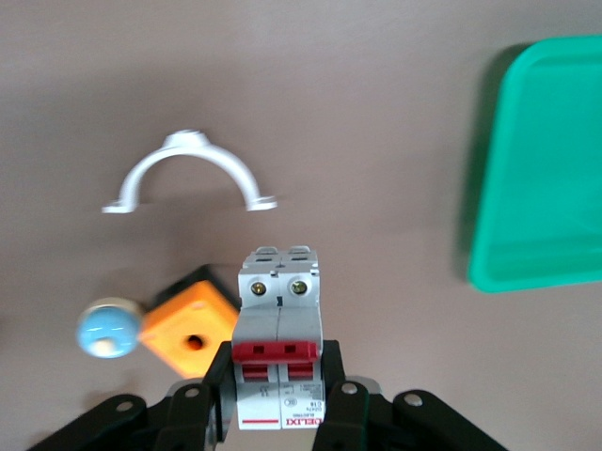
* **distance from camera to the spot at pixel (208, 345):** 35.4 cm.
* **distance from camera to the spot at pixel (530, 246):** 43.3 cm.
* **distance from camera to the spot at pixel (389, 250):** 41.0 cm.
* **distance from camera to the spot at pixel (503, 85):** 31.7 cm.
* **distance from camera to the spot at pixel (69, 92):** 30.0 cm.
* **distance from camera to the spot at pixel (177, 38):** 29.3 cm.
